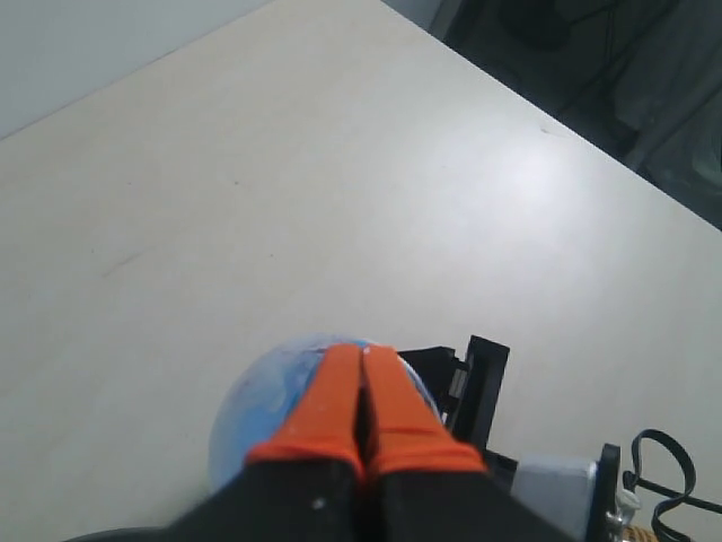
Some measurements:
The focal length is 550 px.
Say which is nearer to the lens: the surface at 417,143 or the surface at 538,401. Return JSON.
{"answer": "surface at 538,401"}

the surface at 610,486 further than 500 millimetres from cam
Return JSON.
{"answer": false}

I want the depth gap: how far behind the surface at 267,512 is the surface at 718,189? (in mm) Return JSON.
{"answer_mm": 1567}

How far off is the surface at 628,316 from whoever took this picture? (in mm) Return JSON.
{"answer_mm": 473}

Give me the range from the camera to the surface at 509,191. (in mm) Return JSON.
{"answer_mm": 506}

